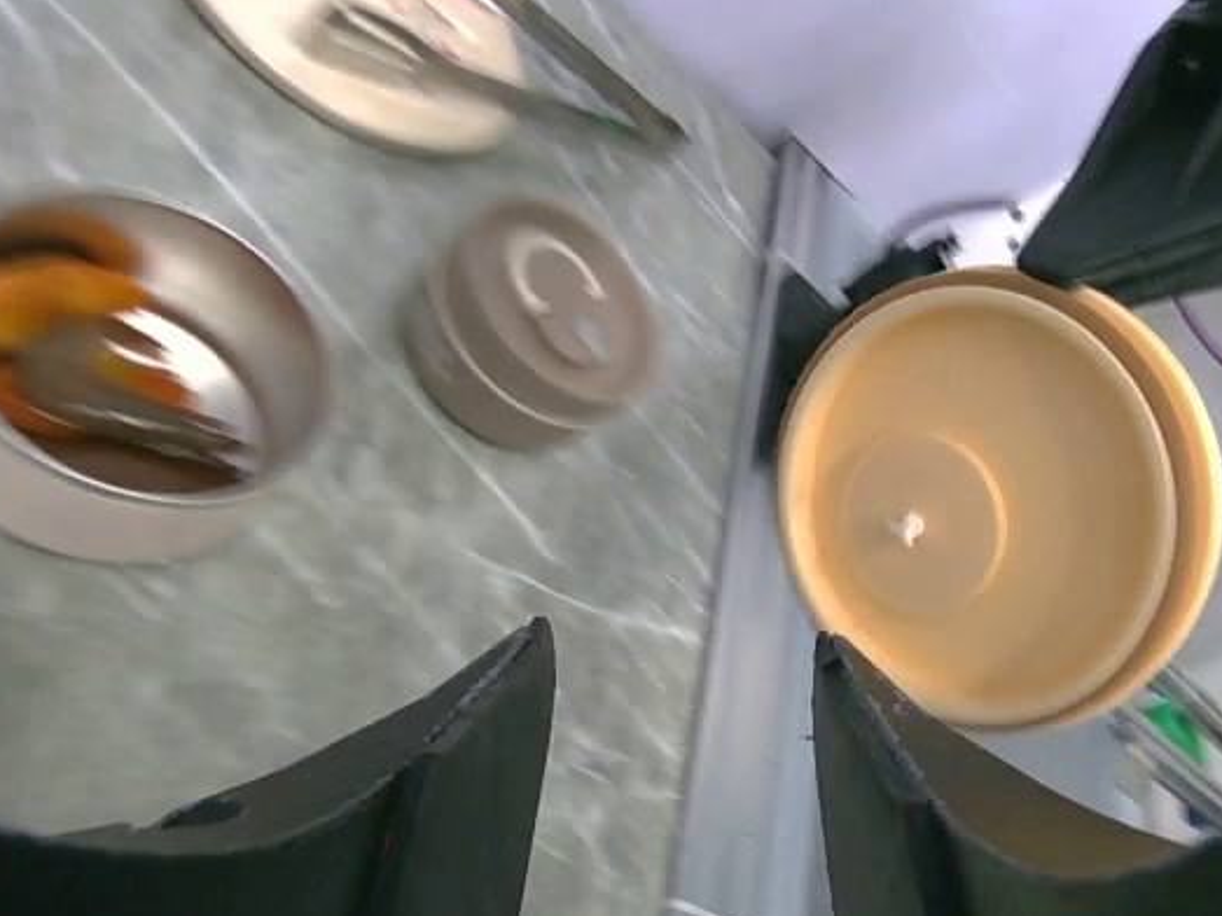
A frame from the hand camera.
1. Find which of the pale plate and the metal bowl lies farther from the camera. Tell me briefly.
The more distant is the pale plate.
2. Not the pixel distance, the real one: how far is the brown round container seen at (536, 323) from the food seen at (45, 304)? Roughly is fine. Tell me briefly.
7 inches
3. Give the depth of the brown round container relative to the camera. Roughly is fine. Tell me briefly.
It's roughly 17 inches from the lens.
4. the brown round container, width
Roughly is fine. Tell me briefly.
About 4 inches across.
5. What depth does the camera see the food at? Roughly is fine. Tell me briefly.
12 inches or so.
